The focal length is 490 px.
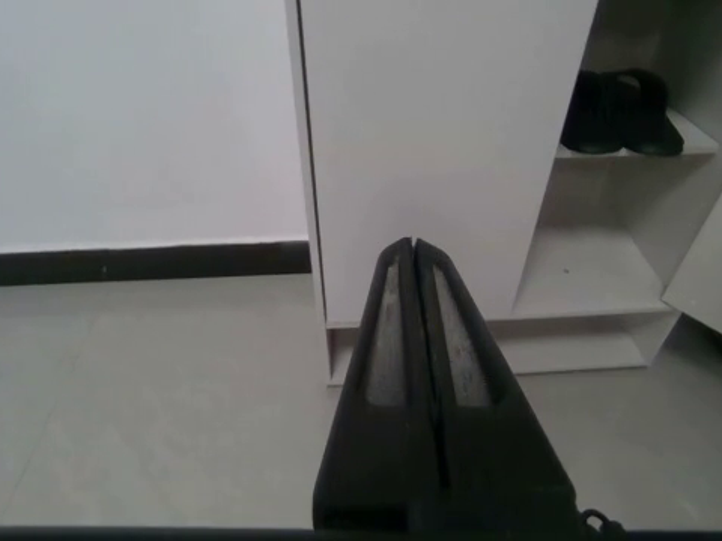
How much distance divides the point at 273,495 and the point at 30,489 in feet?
0.989

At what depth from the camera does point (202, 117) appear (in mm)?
680

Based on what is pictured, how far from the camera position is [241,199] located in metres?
0.764

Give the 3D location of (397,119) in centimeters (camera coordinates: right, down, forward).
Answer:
(3.2, -12.9, 42.4)

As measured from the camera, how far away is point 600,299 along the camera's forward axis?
2.108 ft

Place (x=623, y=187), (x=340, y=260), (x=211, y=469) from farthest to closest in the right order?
(x=623, y=187), (x=211, y=469), (x=340, y=260)

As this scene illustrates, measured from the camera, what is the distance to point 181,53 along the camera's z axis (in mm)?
624

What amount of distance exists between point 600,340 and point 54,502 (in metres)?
0.767

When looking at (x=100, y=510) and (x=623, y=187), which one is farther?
(x=623, y=187)

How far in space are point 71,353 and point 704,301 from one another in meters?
0.871

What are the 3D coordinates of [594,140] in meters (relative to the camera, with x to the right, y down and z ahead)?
(0.254, -0.141, 0.529)

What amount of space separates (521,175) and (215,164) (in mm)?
446

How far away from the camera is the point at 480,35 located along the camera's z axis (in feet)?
1.261

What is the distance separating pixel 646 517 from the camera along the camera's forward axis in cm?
58.2

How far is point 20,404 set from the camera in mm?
692

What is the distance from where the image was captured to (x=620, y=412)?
67.3cm

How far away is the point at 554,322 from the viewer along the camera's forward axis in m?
0.757

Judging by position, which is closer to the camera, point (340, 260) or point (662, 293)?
point (340, 260)

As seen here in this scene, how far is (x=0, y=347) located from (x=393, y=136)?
2.298 feet

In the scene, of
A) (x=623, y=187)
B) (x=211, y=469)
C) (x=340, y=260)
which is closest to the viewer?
(x=340, y=260)

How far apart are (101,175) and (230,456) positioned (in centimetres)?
44.0

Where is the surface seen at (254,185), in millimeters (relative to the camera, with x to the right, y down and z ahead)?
(-159, -128, 752)

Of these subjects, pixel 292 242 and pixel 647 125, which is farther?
pixel 292 242
